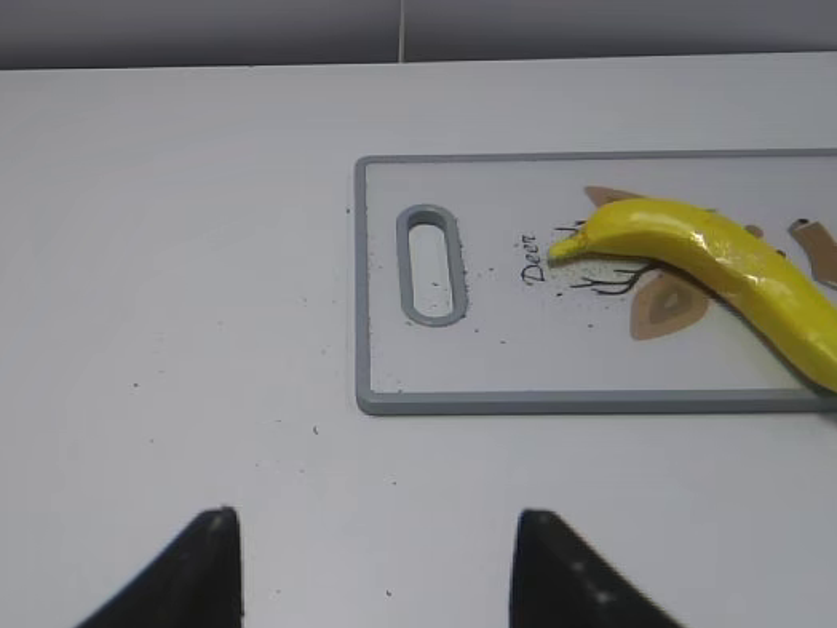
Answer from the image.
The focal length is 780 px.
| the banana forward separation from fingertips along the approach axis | 35.9 cm |
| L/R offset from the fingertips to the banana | Right: 18.4 cm |
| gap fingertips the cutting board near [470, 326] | 34.8 cm |
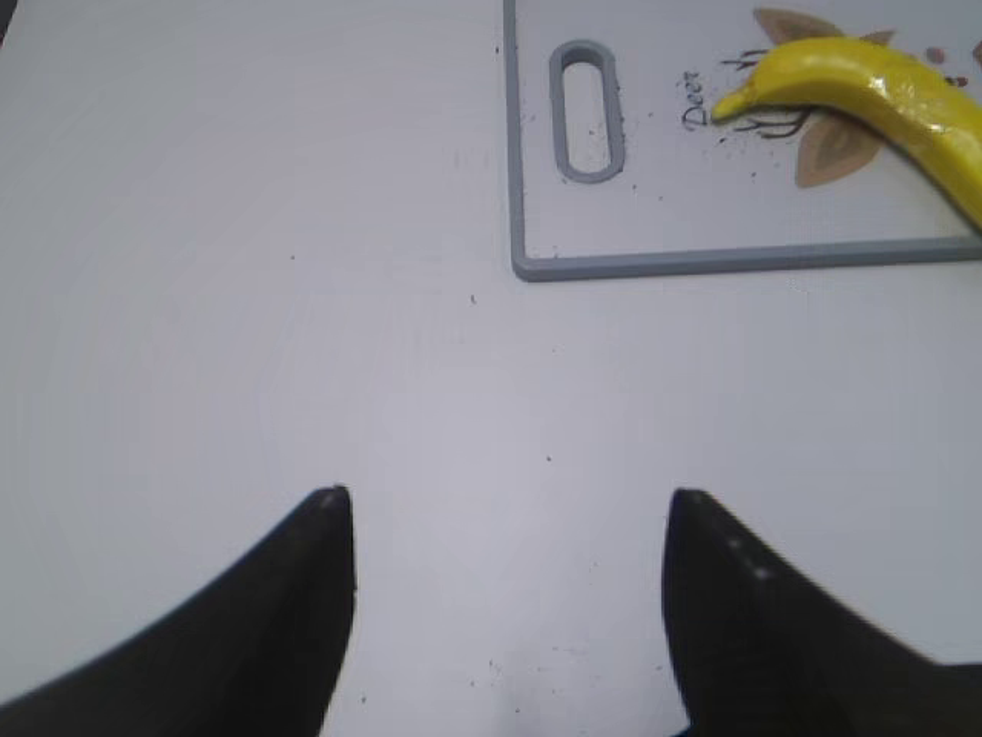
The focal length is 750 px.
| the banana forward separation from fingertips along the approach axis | 33.3 cm |
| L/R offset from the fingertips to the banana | Right: 20.1 cm |
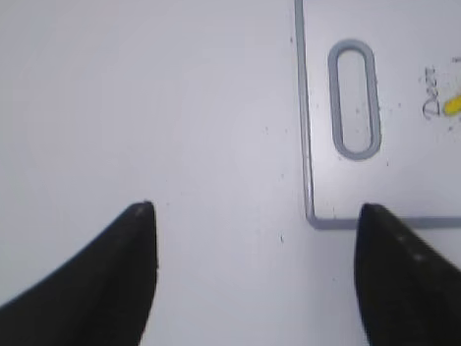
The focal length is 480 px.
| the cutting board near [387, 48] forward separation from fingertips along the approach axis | 32.2 cm |
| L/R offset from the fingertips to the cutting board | Right: 12.1 cm |
